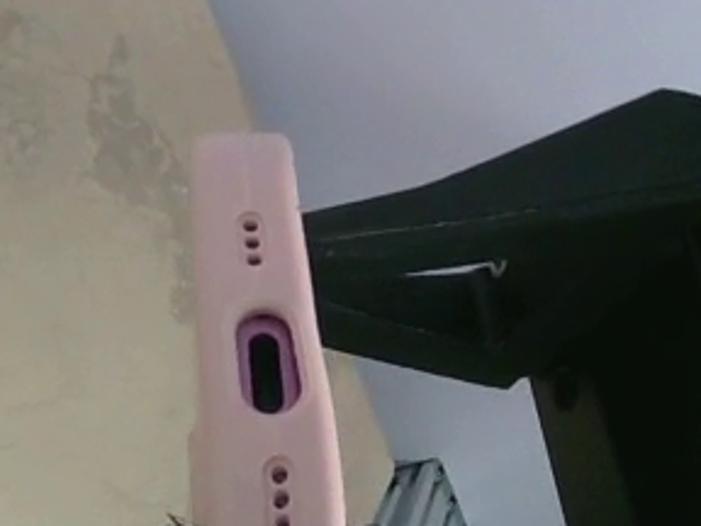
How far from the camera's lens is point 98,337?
17.03 inches

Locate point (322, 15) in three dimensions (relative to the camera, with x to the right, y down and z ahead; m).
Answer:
(-0.023, -0.193, 0.741)

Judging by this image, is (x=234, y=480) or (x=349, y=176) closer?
(x=234, y=480)

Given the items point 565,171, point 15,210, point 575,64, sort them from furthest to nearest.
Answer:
1. point 575,64
2. point 15,210
3. point 565,171

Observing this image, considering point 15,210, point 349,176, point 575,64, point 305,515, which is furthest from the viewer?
point 349,176

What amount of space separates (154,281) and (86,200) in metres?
0.06

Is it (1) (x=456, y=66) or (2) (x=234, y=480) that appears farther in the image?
(1) (x=456, y=66)

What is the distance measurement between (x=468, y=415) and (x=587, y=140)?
68.3 centimetres

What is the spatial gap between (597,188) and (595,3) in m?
0.59

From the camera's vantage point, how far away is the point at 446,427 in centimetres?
82.2

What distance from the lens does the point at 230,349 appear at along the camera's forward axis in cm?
8.9

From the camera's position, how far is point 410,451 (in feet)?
2.75

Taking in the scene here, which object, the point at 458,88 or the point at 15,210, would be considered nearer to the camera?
the point at 15,210

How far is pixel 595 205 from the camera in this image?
0.15 meters

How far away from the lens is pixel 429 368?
0.18 metres

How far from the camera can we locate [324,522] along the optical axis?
81 mm

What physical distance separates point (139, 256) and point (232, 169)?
399 millimetres

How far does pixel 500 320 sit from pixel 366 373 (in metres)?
0.64

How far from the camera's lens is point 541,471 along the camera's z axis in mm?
815

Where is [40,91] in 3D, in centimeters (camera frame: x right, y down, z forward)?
(-15.1, -8.3, 44.9)

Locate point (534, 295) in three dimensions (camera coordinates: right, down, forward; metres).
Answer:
(0.032, 0.006, 0.170)

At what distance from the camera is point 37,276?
0.40 metres
